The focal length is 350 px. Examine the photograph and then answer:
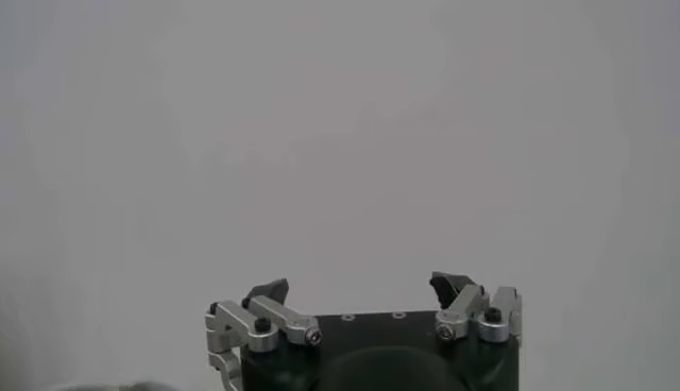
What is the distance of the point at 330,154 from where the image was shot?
438 mm

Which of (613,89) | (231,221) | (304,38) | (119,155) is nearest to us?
(613,89)

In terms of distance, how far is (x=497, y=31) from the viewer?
1.248 ft

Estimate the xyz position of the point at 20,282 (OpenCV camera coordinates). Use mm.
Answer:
(-693, 172, 745)

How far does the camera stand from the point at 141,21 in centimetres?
57.8

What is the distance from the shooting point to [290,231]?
18.56 inches

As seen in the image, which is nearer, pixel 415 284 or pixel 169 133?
pixel 415 284

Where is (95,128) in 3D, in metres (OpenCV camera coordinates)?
(-0.454, -0.136, 0.635)

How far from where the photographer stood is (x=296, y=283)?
474mm

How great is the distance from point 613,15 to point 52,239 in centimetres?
97.2

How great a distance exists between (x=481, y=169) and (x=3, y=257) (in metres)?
0.975

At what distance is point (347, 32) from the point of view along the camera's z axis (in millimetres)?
424

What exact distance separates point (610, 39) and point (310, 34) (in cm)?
33.2

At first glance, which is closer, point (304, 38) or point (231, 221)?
point (304, 38)

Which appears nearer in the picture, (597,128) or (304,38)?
(597,128)

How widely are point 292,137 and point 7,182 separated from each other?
2.249ft

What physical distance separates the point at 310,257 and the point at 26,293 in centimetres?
71.3

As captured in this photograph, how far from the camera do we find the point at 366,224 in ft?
1.398

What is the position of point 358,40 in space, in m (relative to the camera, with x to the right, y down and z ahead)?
(0.019, -0.193, 0.419)

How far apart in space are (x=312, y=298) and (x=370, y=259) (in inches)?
3.93

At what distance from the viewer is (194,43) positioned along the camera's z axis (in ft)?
1.777

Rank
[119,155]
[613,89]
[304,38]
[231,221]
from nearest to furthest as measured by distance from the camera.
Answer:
[613,89] → [304,38] → [231,221] → [119,155]

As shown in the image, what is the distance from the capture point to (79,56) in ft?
2.063
